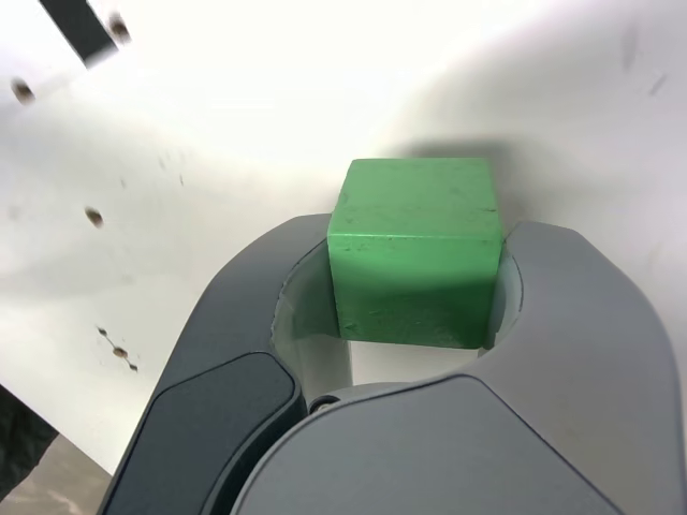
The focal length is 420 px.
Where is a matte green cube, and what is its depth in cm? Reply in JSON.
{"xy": [418, 251], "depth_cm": 9.5}
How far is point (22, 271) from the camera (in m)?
0.270
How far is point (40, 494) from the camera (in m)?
3.153
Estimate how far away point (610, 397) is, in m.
0.058
